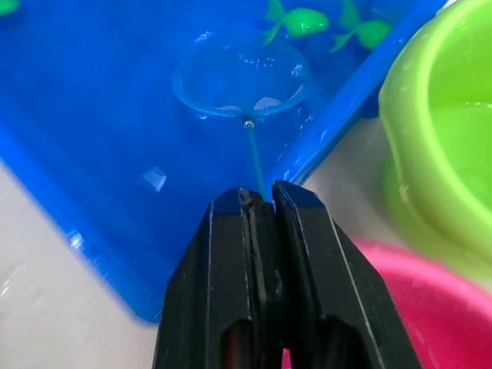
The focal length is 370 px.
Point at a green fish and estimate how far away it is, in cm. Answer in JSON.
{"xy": [301, 21], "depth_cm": 21.4}
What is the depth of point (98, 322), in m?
0.196
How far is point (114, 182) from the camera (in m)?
0.201
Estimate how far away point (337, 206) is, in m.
0.196
